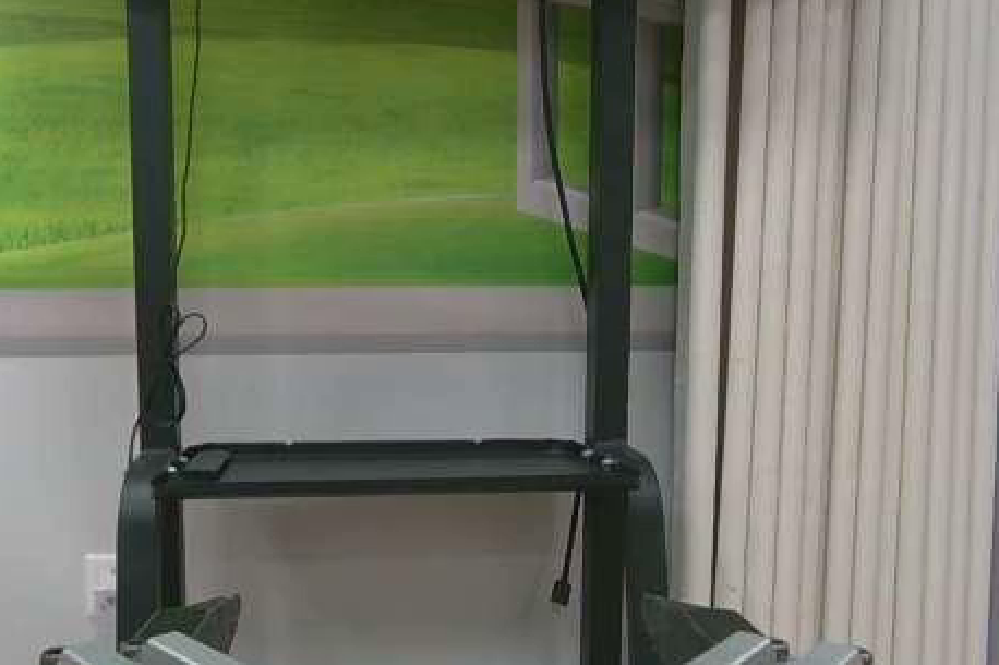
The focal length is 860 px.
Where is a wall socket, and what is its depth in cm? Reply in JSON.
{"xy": [99, 563], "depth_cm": 109.0}
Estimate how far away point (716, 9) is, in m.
0.94
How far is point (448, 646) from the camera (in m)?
1.14
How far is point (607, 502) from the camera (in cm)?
101.8
